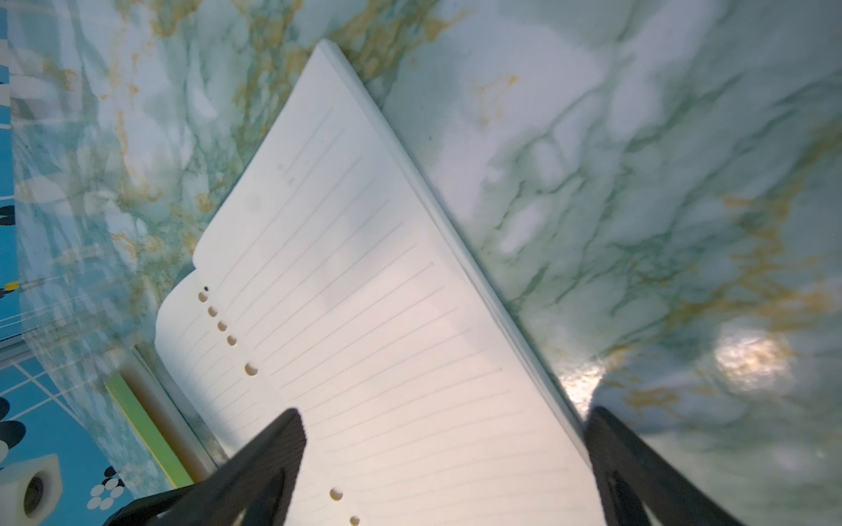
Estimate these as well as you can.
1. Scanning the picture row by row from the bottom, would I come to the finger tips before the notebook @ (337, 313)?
Yes.
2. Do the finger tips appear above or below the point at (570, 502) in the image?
Above.
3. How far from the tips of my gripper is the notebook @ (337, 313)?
About 2.4 inches.
